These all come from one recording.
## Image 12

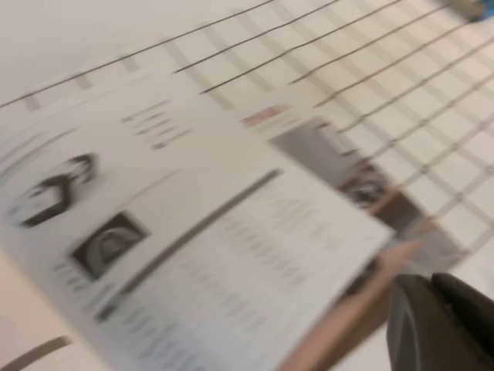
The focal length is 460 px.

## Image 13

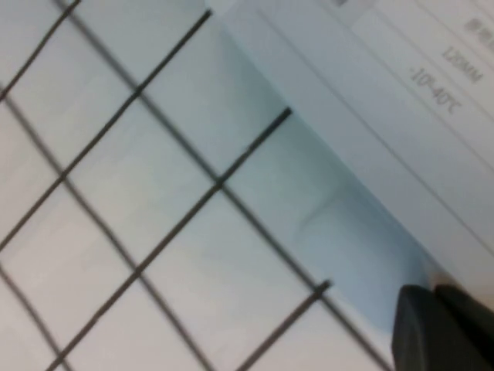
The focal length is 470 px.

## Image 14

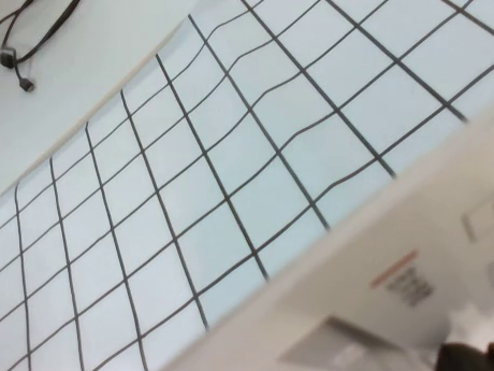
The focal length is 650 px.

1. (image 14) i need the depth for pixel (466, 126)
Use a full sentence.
Along the camera's viewing axis, pixel (466, 126) is 31.2 centimeters out.
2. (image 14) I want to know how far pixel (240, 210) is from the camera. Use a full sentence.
The distance between the lens and pixel (240, 210) is 37.4 centimeters.
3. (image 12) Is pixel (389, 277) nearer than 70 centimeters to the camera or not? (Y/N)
Y
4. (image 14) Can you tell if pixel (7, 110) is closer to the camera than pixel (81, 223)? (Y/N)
N
